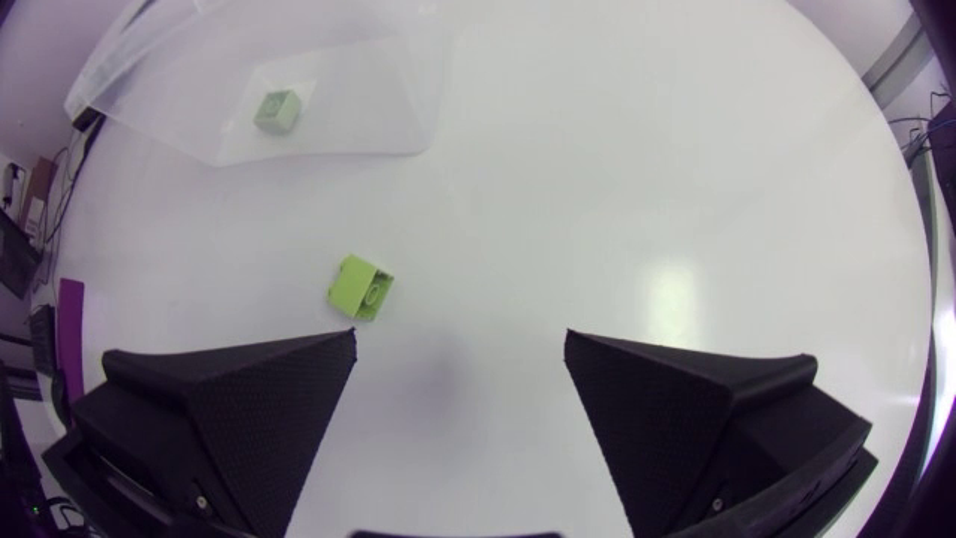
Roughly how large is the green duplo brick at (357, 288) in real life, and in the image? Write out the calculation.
Actual size ≈ 3.1 cm
Edge pixels: (345, 314), (371, 263)
Size in pixels = √((371 − 345)² + (314 − 263)²) = 57 px
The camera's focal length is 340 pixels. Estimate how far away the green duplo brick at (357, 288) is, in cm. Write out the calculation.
Depth = focal length × actual size ÷ size in pixels = 340 × 3.1 ÷ 57 = 18.5 cm
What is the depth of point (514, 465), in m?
0.173
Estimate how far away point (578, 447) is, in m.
0.170
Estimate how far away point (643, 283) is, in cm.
18.9
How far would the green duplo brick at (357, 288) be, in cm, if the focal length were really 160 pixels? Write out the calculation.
Depth = focal length × actual size ÷ size in pixels = 160 × 3.1 ÷ 57 = 8.7 cm
